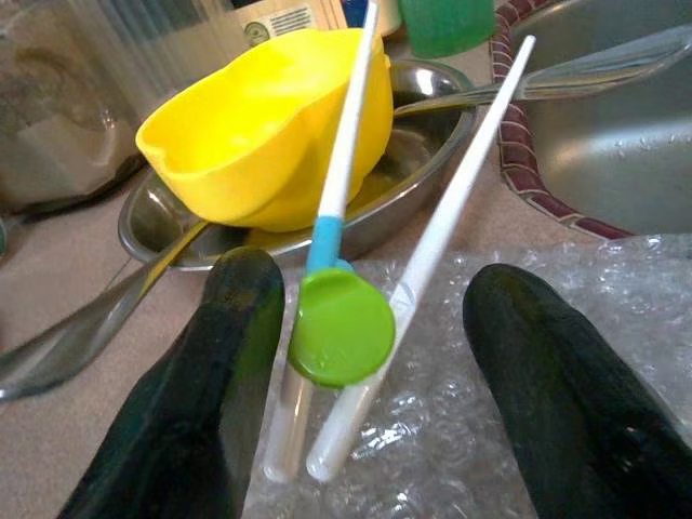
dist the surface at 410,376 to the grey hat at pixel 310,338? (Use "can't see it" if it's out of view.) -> can't see it
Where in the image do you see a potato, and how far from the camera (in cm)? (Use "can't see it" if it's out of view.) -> can't see it
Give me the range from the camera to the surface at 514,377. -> 8.0 centimetres
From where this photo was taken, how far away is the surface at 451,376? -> 10.3 centimetres
